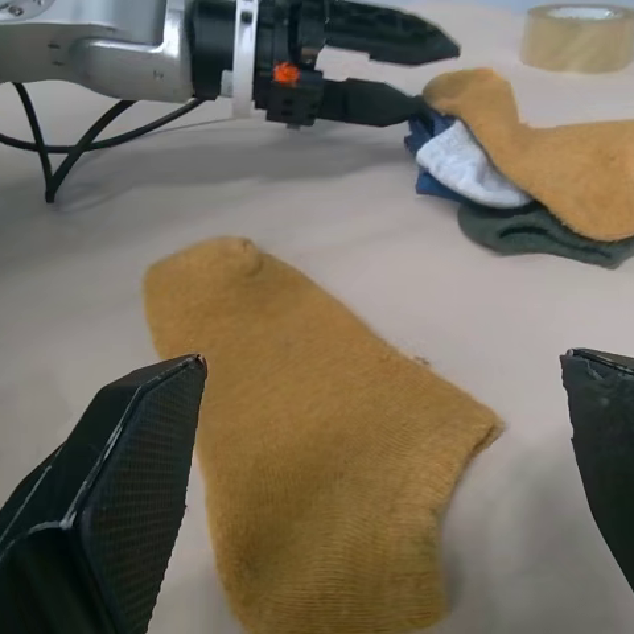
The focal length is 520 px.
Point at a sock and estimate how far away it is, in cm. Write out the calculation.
Pixel: (334, 445)
Endpoints: (201, 466), (463, 392)
Size in the image = sqrt((463 - 201)^2 + (466 - 392)^2) = 272 px
Physical size: about 8.6 cm
Depth = focal length * physical size / size in the image = 520 * 8.6 / 272 = 16.4 cm
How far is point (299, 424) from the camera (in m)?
0.165
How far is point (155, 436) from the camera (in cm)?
7.6
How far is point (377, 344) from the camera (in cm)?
19.4
